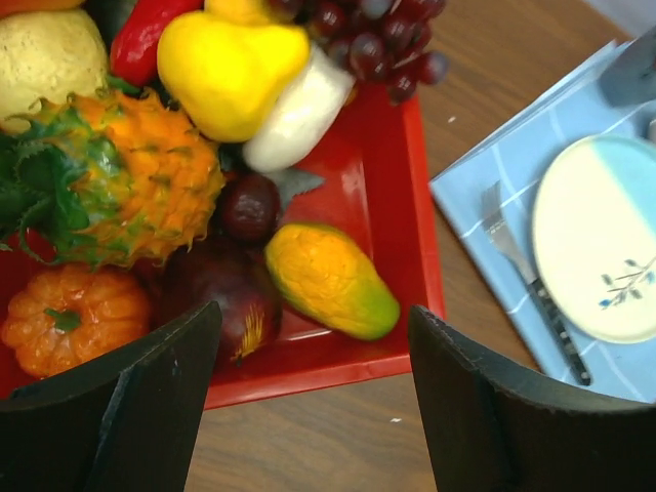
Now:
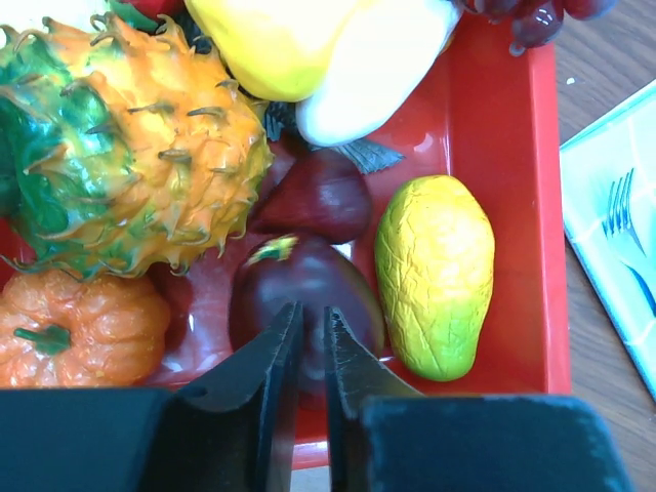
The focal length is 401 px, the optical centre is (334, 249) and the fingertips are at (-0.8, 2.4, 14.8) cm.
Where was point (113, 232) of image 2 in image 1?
[117, 230]
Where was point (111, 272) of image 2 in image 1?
[112, 261]
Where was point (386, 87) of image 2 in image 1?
[304, 132]
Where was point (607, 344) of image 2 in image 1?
[493, 315]
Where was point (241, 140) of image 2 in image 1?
[202, 169]
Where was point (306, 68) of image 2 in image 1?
[246, 121]
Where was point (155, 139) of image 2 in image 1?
[146, 168]
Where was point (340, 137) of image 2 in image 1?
[274, 166]
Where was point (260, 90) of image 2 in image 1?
[215, 135]
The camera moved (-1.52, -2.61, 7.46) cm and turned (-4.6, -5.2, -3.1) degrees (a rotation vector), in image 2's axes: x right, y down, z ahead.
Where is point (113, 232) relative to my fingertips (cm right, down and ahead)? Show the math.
Match in image 1: (117, 230)
Lens distortion: small
With the camera's turn undone = (117, 230) rotated by (4.6, 5.2, 3.1) degrees = (163, 189)
Parallax in x = 163 - 113 = 50 px
Pixels from centre = 163 - 334 = -171 px
Depth = (focal length × move right - pixels from centre × move ahead) / parallax = (401 × (-1.52) - (-171) × 7.46) / 50 = (-609.52 - (-1275.66)) / 50 = 666.14 / 50 = 13.3 cm
Right of the camera = (x - centre x) × depth / focal length = (113 - 334) × 13.3 / 401 = -7.3 cm
Down from the camera = (y - centre y) × depth / focal length = (232 - 249) × 13.3 / 401 = -0.6 cm
Offset = (right, down, depth) - fingertips = (-7.3, -0.6, 13.3) - (-0.8, 2.4, 14.8) = (-6.5, -3.0, -1.5) cm
Would the fingertips close on that exact spot? no
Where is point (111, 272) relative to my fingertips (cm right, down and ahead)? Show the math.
Match in image 1: (112, 261)
Lens distortion: small
With the camera's turn undone = (112, 261) rotated by (4.6, 5.2, 3.1) degrees = (158, 218)
Parallax in y = 218 - 272 = -54 px
Pixels from centre = 218 - 249 = -31 px
Depth = (focal length × move down - pixels from centre × move ahead) / parallax = (401 × (-2.61) - (-31) × 7.46) / (-54) = (-1046.61 - (-231.26)) / (-54) = -815.35 / (-54) = 15.1 cm
Right of the camera = (x - centre x) × depth / focal length = (111 - 334) × 15.1 / 401 = -8.4 cm
Down from the camera = (y - centre y) × depth / focal length = (272 - 249) × 15.1 / 401 = 0.9 cm
Offset = (right, down, depth) - fingertips = (-8.4, 0.9, 15.1) - (-0.8, 2.4, 14.8) = (-7.6, -1.5, 0.3) cm
Would the fingertips close on that exact spot? no
